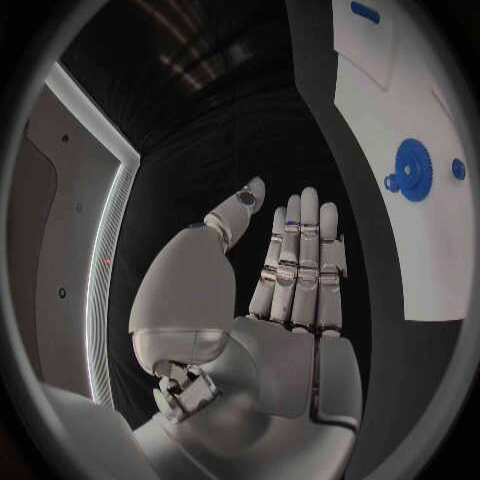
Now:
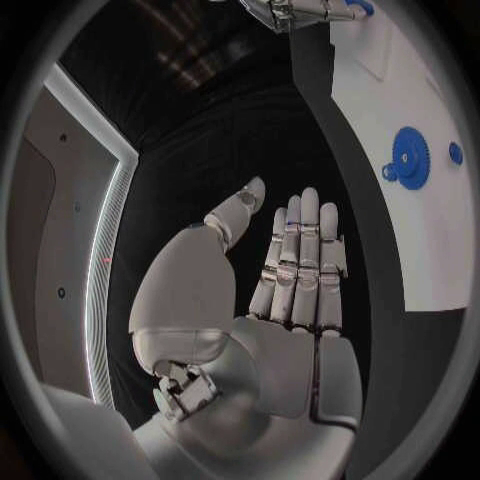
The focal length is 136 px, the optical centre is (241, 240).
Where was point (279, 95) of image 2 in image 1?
[281, 99]
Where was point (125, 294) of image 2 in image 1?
[126, 295]
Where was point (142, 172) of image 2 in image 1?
[144, 173]
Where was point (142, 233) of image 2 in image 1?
[143, 234]
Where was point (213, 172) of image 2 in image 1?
[215, 175]
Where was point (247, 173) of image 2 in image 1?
[247, 174]
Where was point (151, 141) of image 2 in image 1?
[153, 143]
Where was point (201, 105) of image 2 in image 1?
[203, 107]
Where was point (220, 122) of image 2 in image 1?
[222, 125]
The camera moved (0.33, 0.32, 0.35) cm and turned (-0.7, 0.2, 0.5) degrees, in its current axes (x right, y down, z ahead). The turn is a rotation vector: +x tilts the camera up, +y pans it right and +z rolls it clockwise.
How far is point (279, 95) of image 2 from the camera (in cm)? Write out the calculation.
Match in image 1: (281, 99)
Lens distortion: too large to triangulate
Depth by eye ~ 74.8 cm
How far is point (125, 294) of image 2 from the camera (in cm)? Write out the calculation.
Match in image 1: (126, 295)
Lens distortion: too large to triangulate
Depth by eye ~ 82.6 cm
